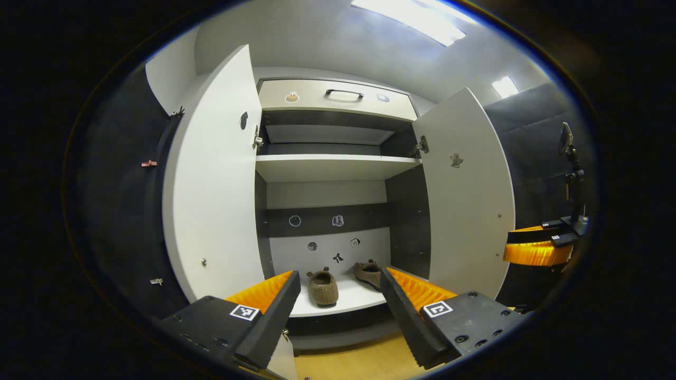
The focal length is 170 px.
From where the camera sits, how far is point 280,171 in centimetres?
49.5

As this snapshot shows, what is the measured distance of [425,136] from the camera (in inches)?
17.62

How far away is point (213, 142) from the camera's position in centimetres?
15.6

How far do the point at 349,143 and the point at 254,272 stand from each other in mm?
647

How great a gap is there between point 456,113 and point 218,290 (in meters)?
0.599

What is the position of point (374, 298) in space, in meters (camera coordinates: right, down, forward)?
(0.107, 0.344, 0.386)

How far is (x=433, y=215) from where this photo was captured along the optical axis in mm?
429

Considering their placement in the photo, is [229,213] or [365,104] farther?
[365,104]

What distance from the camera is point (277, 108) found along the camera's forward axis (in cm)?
42.4

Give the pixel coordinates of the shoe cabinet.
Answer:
(333, 168)

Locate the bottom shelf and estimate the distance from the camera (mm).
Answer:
[348,302], 383 mm

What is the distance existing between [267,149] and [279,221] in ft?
1.081

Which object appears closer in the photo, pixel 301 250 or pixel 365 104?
pixel 365 104

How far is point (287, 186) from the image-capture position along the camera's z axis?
634 millimetres

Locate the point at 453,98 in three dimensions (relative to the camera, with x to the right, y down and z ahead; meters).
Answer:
(0.313, -0.288, 0.300)

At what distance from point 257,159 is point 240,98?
0.192m

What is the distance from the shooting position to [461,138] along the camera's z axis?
31.1 centimetres

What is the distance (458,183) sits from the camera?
0.341 metres

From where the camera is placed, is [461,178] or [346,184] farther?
[346,184]

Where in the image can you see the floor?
(359, 361)
